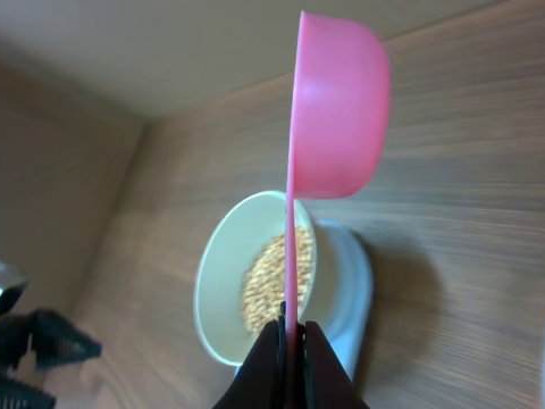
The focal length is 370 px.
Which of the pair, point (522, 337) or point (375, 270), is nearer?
point (522, 337)

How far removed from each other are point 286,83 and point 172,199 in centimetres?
34.1

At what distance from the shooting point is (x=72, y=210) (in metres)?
0.972

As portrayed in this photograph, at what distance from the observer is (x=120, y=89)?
89.5cm

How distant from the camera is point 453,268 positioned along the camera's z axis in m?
0.316

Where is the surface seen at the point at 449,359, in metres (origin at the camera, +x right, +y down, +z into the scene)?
(0.145, 0.128, 0.293)

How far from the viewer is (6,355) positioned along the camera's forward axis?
38.3cm

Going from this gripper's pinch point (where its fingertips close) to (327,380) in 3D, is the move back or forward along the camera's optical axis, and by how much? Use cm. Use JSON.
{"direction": "back", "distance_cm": 3.2}

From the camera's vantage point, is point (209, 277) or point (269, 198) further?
point (209, 277)

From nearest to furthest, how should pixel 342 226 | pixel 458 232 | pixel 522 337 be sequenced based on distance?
1. pixel 522 337
2. pixel 458 232
3. pixel 342 226

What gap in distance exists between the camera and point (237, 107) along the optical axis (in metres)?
0.713

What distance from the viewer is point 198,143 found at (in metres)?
0.781

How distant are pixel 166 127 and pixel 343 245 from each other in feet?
2.335

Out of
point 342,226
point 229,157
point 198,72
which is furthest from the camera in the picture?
point 198,72

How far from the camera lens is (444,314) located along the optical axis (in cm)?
30.8

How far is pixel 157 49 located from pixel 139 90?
0.714 feet

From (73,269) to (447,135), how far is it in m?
0.957

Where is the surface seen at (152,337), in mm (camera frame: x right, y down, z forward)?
(-204, 228, 640)

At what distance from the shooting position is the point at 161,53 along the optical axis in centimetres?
68.8

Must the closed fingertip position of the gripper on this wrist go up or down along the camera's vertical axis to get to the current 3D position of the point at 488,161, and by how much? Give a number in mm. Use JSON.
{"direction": "up", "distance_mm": 74}

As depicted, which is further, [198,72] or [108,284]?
[108,284]

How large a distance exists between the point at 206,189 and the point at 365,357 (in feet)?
1.435

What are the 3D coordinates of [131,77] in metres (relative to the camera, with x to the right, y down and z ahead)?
(-0.308, -0.277, 0.820)

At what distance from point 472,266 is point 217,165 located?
48.7 cm

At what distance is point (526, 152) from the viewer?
30.4 centimetres

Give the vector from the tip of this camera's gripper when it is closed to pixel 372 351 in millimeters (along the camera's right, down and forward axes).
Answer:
(90, 105, 249)

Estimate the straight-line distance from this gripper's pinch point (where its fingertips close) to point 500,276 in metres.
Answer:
0.264
